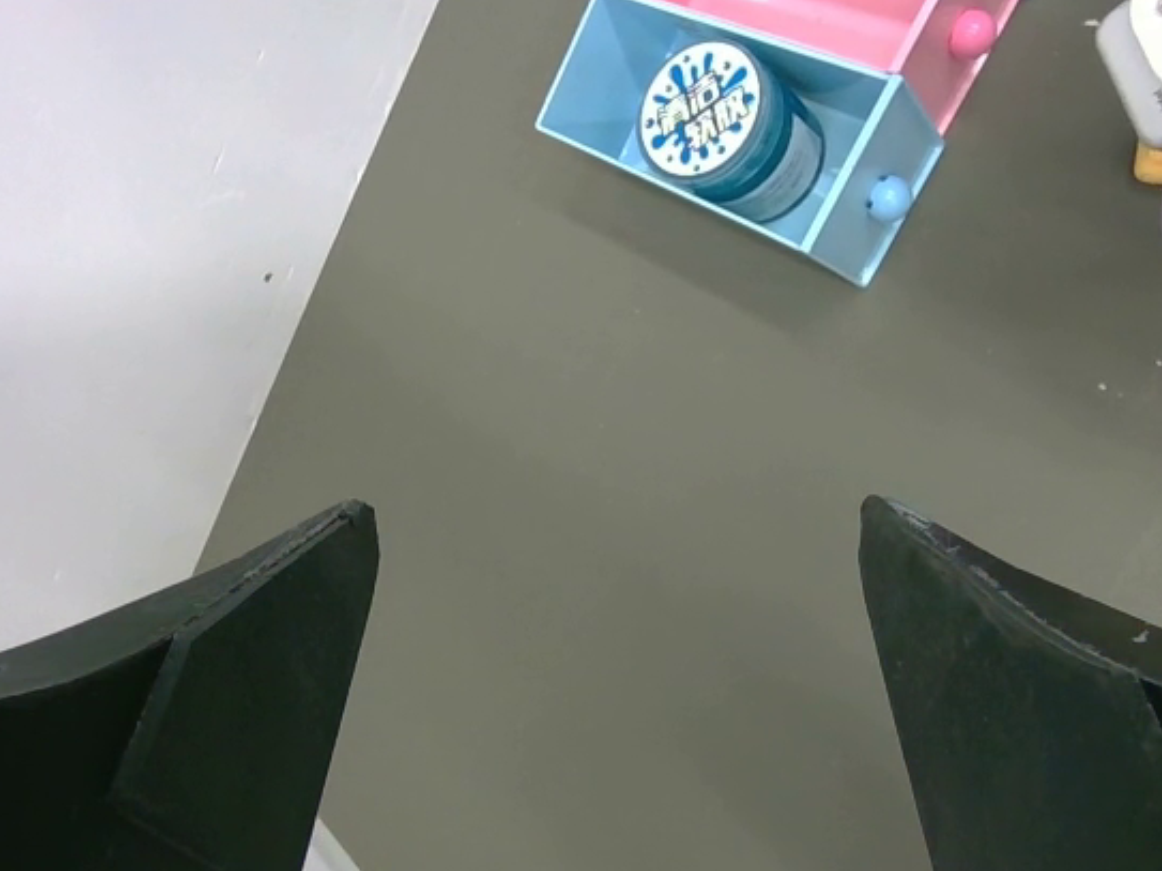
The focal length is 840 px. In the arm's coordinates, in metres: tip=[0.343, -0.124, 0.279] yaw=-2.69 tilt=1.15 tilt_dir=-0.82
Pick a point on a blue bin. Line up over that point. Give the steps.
Blue bin: at (884, 144)
Where the gripper would land: (952, 551)
Error right in the image ~ 0.003 m
Error up in the image ~ 0.157 m
Image right, in the arm's axes = (cos(yaw), sin(yaw)) = (cos(-2.69), sin(-2.69)) = (-0.900, -0.436)
Image up, in the arm's axes = (-sin(yaw), cos(yaw)) = (0.436, -0.900)
Move = error right * image right + error up * image up = 0.003 * (-0.900, -0.436) + 0.157 * (0.436, -0.900) = (0.066, -0.143) m
Target = tip + move = (0.343, -0.124) + (0.066, -0.143) = (0.409, -0.267) m
Distance to move = sqrt(0.066**2 + (-0.143)**2) = 0.157 m
Lined up before moving (within 0.02 m)? 0.157 >= 0.02, so no
